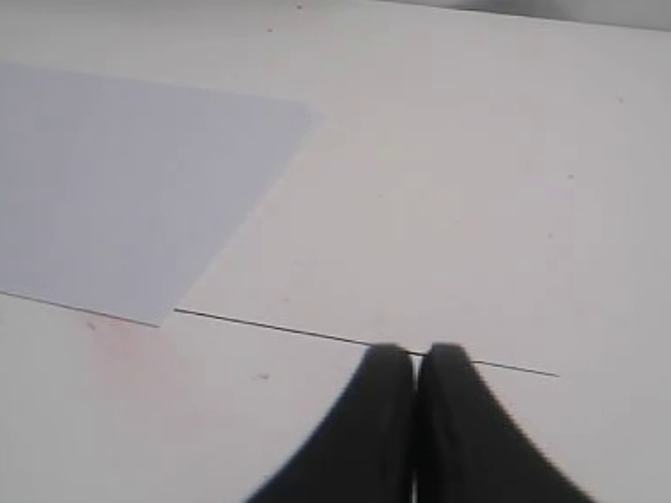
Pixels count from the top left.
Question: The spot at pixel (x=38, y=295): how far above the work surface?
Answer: ~0.0 cm

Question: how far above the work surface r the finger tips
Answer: ~16.7 cm

